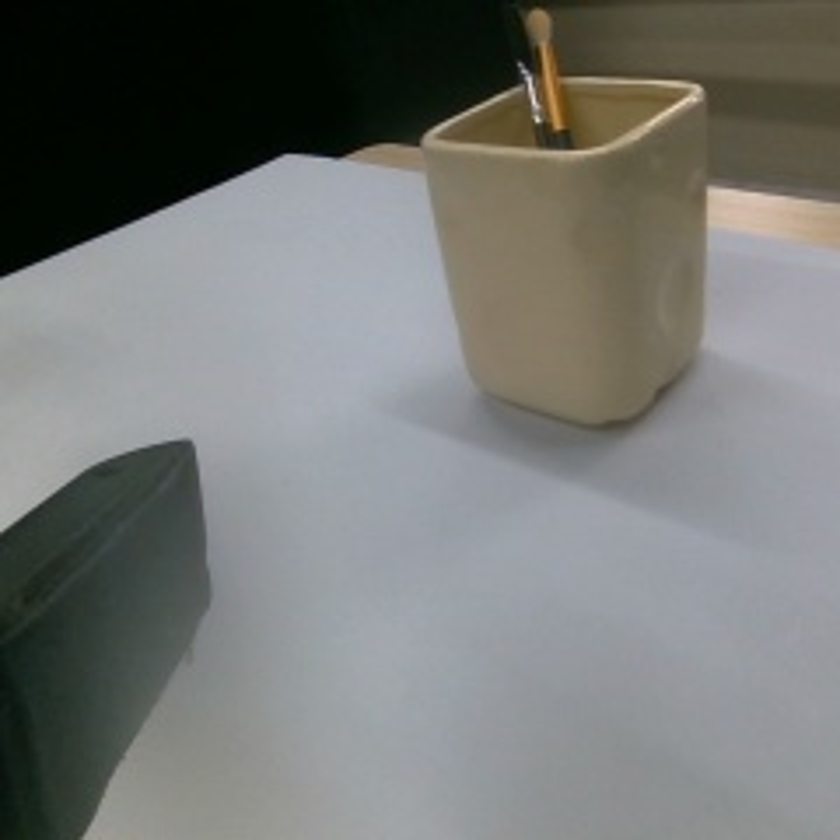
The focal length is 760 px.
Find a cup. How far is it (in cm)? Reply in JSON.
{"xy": [575, 246], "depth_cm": 24.3}
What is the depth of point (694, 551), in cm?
23.9
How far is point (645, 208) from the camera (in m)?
0.24
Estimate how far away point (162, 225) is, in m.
0.57
